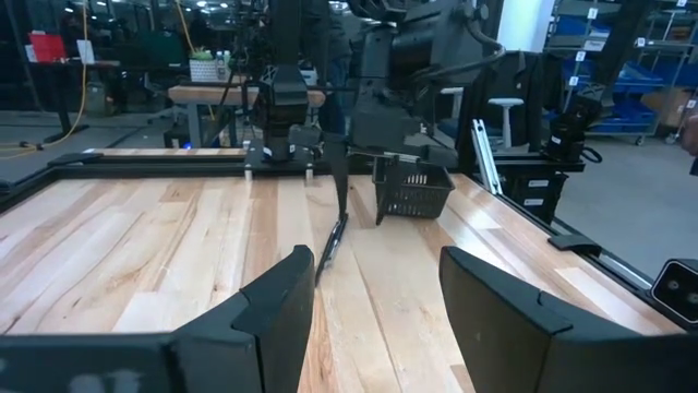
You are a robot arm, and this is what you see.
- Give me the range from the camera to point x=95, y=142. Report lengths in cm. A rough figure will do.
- approximately 317 centimeters
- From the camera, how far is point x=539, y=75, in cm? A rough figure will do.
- approximately 262 centimeters
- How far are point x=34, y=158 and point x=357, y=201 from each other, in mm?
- approximately 3533 millimeters
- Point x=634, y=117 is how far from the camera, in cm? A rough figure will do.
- approximately 430 centimeters
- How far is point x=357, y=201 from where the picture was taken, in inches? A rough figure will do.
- approximately 22 inches
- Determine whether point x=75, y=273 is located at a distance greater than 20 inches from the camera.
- no
